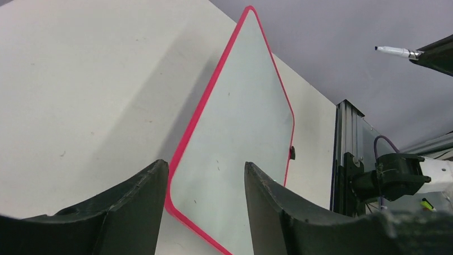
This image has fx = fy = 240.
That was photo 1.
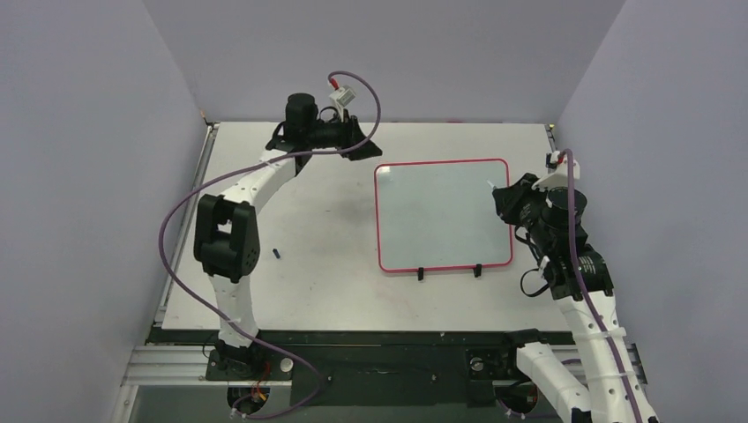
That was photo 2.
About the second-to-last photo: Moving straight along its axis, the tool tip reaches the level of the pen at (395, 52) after 175 mm.
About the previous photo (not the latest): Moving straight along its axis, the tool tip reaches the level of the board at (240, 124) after 147 mm.
